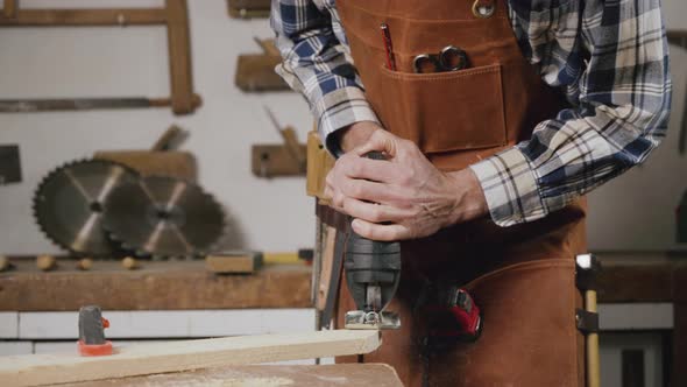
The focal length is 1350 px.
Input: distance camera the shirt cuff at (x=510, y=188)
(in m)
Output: 1.61 meters
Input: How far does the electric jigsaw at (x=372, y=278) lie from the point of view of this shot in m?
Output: 1.53 meters
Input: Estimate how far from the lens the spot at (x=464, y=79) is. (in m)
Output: 1.66 meters
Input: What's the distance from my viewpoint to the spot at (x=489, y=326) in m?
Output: 1.69 meters
